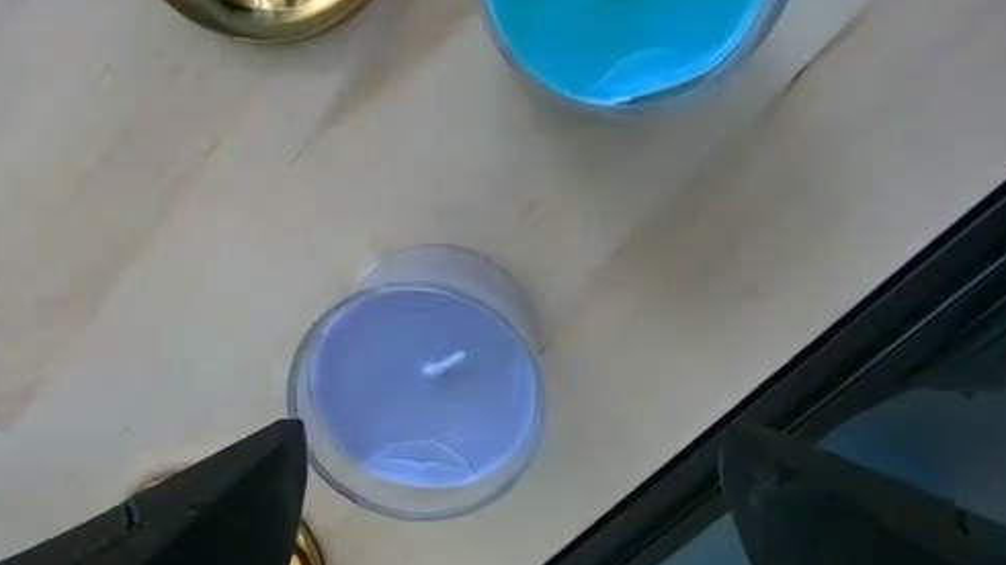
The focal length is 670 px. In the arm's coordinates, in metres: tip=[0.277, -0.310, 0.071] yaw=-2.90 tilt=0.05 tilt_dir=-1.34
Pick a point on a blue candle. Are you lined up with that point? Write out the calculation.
Blue candle: at (636, 23)
Where the gripper would land: (501, 391)
Gap right in the image ≈ 0.022 m
Gap up in the image ≈ 0.069 m
Image right, in the arm's axes = (cos(yaw), sin(yaw)) = (cos(-2.90), sin(-2.90)) = (-0.971, -0.239)
Image up, in the arm's axes = (-sin(yaw), cos(yaw)) = (0.239, -0.971)
Move = gap right · image right + gap up · image up = 0.022 · (-0.971, -0.239) + 0.069 · (0.239, -0.971) = (-0.005, -0.072) m
Goal = tip + move = (0.277, -0.310) + (-0.005, -0.072) = (0.272, -0.382) m
Distance to move = √((-0.005)² + (-0.072)²) = 0.072 m
Lined up (within 0.02 m)? 0.072 ≥ 0.02, so no
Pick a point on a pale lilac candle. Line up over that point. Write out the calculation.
Pale lilac candle: at (418, 410)
Where the gripper would land: (501, 391)
Gap right in the image ≈ -0.017 m
Gap up in the image ≈ -0.005 m
Image right, in the arm's axes = (cos(yaw), sin(yaw)) = (cos(-2.90), sin(-2.90)) = (-0.971, -0.239)
Image up, in the arm's axes = (-sin(yaw), cos(yaw)) = (0.239, -0.971)
Move = gap right · image right + gap up · image up = -0.017 · (-0.971, -0.239) + (-0.005) · (0.239, -0.971) = (0.015, 0.009) m
Goal = tip + move = (0.277, -0.310) + (0.015, 0.009) = (0.292, -0.301) m
Distance to move = √(0.015² + 0.009²) = 0.017 m
Lined up to begin with (within 0.02 m)? 0.017 < 0.02, so yes
